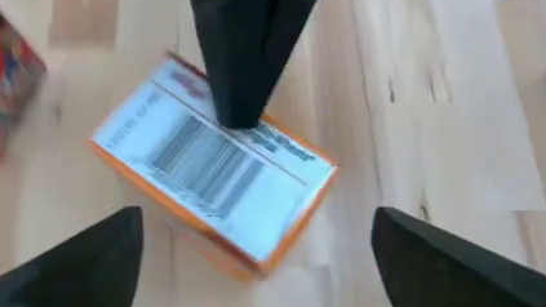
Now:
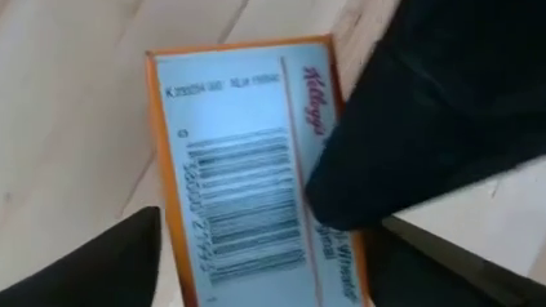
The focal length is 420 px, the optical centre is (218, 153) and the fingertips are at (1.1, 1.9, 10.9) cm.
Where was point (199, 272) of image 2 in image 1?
[209, 219]
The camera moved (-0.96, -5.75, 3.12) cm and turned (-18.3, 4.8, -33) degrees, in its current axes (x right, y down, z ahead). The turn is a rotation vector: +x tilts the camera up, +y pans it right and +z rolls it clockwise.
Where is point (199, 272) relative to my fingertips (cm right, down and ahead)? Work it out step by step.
In image 1: (209, 219)
Lens distortion: small
With the camera's turn undone = (209, 219) rotated by (18.3, -4.8, 33) degrees = (178, 65)
Shift in y = 65 − 272 = -207 px
Pixels from centre = 65 − 153 = -88 px
Depth = (focal length × move down − pixels from centre × move ahead) / shift = (420 × (-5.75) − (-88) × 3.12) / (-207) = (-2415 − (-274.56)) / (-207) = -2140.44 / (-207) = 10.3 cm
Right of the camera = (x − centre x) × depth / focal length = (199 − 218) × 10.3 / 420 = -0.5 cm
Down from the camera = (y − centre y) × depth / focal length = (272 − 153) × 10.3 / 420 = 2.9 cm
From the fingertips = (right, down, depth) − fingertips = (-0.5, 2.9, 10.3) − (1.1, 1.9, 10.9) = (-1.6, 1.0, -0.6) cm
Would the fingertips close on that exact spot? yes
